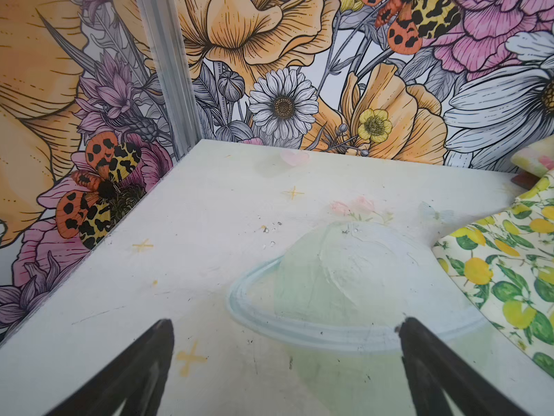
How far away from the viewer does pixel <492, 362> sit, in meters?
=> Approximately 0.179 m.
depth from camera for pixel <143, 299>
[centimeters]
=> Depth: 22.6 cm.
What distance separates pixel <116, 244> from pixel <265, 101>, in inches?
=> Close to 12.4 in.
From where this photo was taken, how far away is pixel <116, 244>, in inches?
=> Somewhere near 10.8 in.
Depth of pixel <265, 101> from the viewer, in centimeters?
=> 42.7 cm, roughly.
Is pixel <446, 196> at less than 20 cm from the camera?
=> nope
